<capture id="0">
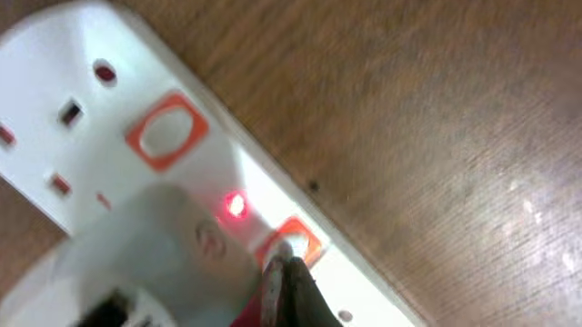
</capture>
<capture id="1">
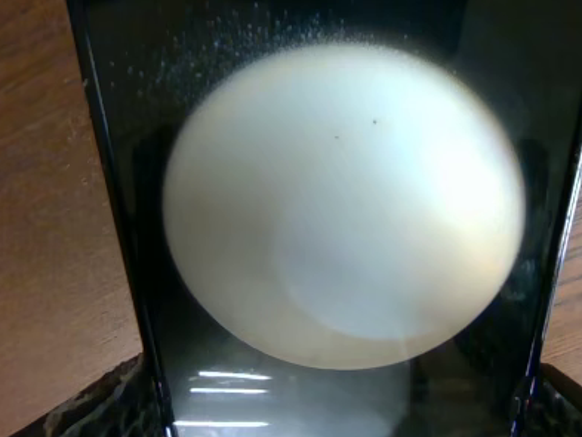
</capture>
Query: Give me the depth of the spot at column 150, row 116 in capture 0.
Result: 3.8 inches
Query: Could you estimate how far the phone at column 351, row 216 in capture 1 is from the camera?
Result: 2.8 inches
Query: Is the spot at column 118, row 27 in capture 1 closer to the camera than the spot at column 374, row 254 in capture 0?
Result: yes
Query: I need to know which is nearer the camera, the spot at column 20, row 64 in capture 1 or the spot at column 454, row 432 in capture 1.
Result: the spot at column 454, row 432 in capture 1
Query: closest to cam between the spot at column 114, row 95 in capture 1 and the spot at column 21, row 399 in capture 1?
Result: the spot at column 114, row 95 in capture 1
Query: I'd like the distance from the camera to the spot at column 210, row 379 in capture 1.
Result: 3.6 inches
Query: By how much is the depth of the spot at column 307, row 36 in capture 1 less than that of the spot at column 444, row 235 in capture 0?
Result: 1.9 inches
